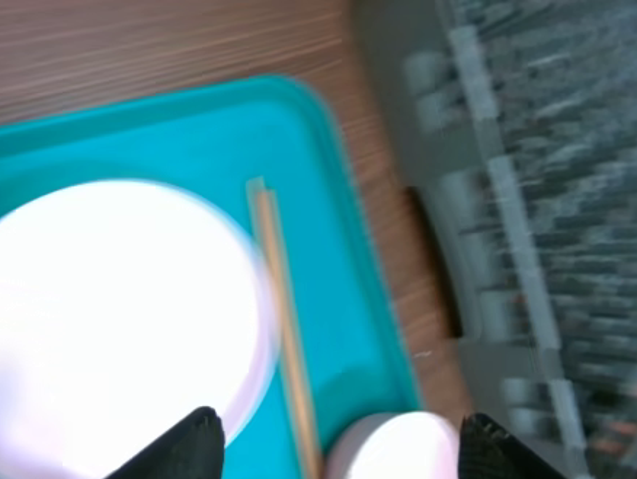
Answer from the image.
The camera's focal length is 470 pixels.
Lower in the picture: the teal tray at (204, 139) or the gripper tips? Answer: the gripper tips
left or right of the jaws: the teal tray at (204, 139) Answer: left
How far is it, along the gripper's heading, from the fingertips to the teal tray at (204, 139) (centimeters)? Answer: 26
